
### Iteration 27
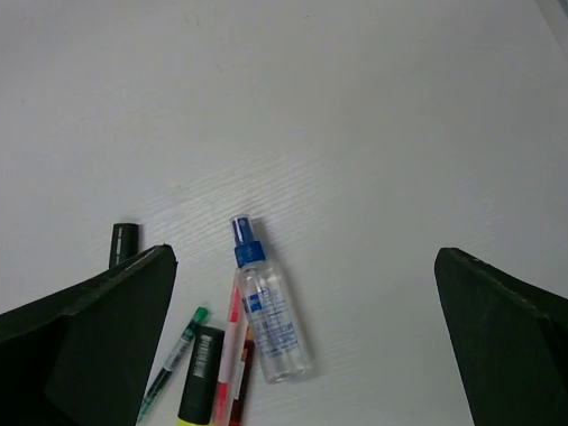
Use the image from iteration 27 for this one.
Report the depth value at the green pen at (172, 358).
37.6 cm
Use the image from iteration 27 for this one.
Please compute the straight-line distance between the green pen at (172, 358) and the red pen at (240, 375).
6.3 cm

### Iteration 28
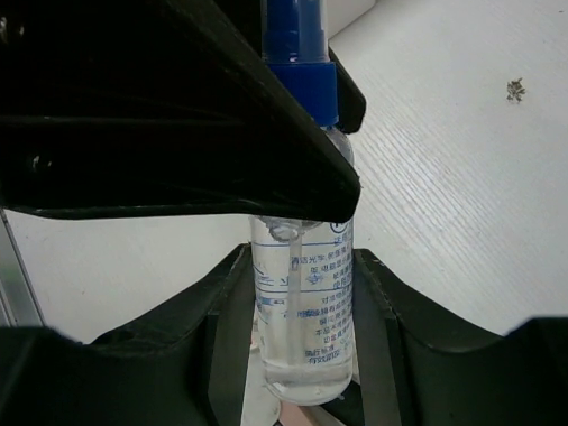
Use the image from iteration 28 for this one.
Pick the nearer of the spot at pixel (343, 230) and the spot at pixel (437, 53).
the spot at pixel (343, 230)
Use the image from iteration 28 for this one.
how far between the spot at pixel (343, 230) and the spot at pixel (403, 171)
23.9 cm
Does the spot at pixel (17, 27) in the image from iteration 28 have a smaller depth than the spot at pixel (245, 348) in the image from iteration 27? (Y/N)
Y
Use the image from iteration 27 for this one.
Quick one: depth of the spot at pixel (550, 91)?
31.1 cm
